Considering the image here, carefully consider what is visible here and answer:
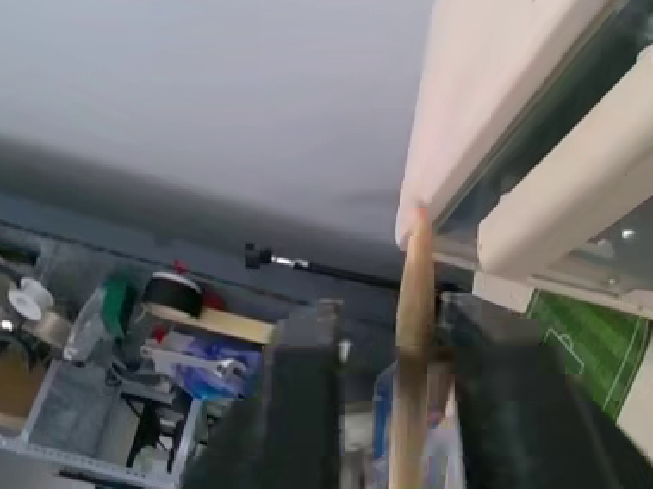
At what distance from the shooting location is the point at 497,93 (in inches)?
9.51

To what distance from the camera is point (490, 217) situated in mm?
280

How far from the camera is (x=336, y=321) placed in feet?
0.304

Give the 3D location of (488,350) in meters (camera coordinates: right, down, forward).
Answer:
(0.018, 0.012, 0.075)

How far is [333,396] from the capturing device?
0.073m

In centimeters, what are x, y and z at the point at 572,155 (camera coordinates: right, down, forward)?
(7.9, -2.8, 21.5)

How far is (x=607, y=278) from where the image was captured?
364 millimetres

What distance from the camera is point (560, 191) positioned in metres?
0.223

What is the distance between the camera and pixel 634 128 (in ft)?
0.599

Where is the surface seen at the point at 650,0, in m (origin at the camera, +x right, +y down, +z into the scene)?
(0.094, -0.071, 0.194)

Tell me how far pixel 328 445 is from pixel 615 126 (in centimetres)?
15.6

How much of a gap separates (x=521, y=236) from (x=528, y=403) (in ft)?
0.631

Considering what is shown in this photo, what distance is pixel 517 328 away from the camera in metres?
0.082

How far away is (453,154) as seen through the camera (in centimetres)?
29.1
